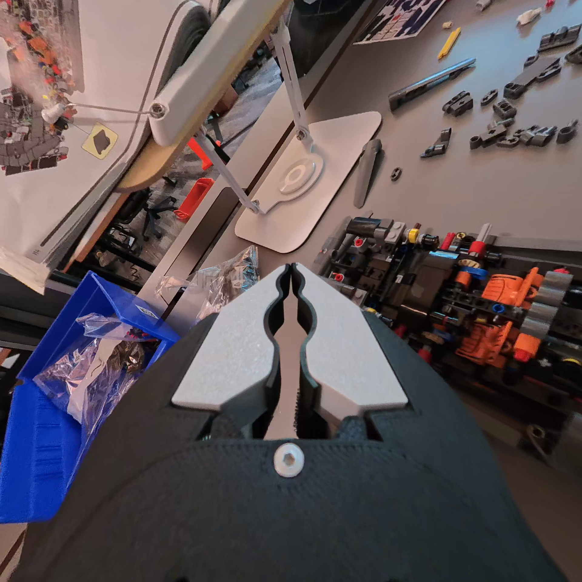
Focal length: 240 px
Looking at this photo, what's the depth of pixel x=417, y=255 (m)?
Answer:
Around 0.168 m
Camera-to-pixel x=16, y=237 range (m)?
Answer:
Around 0.187 m
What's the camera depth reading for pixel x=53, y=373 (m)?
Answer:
Around 0.400 m
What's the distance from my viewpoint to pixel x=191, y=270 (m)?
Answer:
Around 0.441 m
